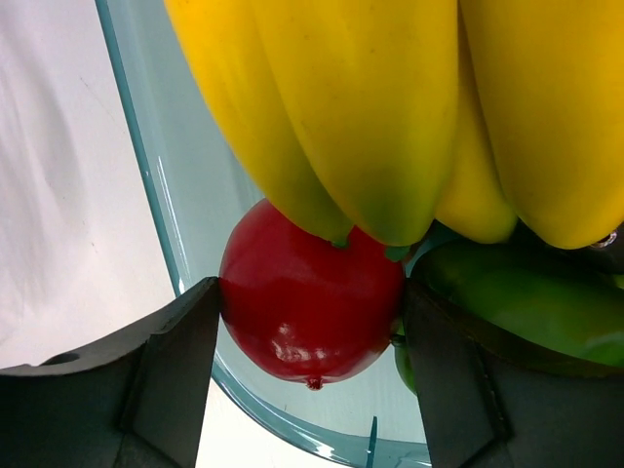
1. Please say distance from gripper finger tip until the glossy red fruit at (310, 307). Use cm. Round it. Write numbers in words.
Three centimetres
